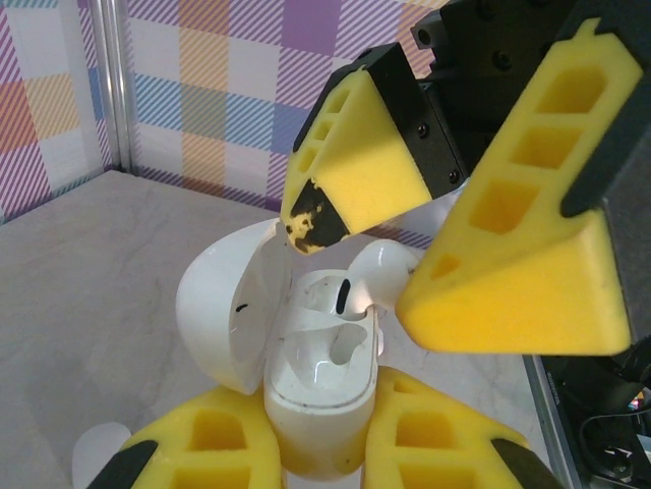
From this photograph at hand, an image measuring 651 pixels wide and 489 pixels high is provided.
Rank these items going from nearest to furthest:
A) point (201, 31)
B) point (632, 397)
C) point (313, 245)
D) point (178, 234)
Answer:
point (313, 245), point (632, 397), point (178, 234), point (201, 31)

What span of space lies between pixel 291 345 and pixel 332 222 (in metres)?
0.07

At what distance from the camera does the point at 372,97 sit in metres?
0.14

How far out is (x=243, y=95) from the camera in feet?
2.25

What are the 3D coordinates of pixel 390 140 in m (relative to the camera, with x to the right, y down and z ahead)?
(0.025, -0.038, 0.143)

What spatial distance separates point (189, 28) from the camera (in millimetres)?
650

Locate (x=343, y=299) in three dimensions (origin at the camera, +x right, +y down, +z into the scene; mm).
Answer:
(5, 11, 85)

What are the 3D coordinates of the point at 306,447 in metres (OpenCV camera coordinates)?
(-0.002, 0.034, 0.066)

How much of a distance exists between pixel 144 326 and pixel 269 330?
404 millimetres

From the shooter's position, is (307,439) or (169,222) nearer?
(307,439)

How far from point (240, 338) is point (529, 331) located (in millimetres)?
50

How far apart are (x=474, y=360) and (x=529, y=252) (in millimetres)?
453

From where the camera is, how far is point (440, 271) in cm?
7.4

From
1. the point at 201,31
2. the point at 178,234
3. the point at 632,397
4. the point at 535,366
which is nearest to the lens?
the point at 632,397

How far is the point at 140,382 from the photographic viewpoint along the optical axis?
0.37 metres

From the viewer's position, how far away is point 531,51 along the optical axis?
0.357 ft

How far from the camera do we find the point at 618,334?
0.07 m

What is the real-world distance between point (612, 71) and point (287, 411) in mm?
76

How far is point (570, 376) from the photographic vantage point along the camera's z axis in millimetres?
429

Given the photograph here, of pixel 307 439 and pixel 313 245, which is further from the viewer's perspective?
pixel 313 245

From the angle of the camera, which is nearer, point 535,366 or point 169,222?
point 535,366

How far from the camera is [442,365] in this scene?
1.479ft

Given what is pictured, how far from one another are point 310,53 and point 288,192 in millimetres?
566
